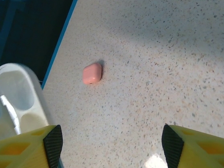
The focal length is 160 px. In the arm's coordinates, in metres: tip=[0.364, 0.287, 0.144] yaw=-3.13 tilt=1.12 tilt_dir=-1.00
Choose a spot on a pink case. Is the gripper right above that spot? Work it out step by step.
Pink case: at (92, 73)
Going straight down, the gripper lands at: (201, 136)
Offset right in the picture ≈ -0.186 m
Offset up in the picture ≈ 0.133 m
Picture right, in the arm's axes = (cos(yaw), sin(yaw)) = (cos(-3.13), sin(-3.13)) = (-1.000, -0.012)
Picture up, in the arm's axes = (-sin(yaw), cos(yaw)) = (0.012, -1.000)
Move = offset right × picture right + offset up × picture up = -0.186 × (-1.000, -0.012) + 0.133 × (0.012, -1.000) = (0.188, -0.131) m
Target = tip + move = (0.364, 0.287) + (0.188, -0.131) = (0.552, 0.156) m
Distance to move = √(0.188² + (-0.131)²) = 0.229 m
Lined up (within 0.02 m)? 0.229 ≥ 0.02, so no
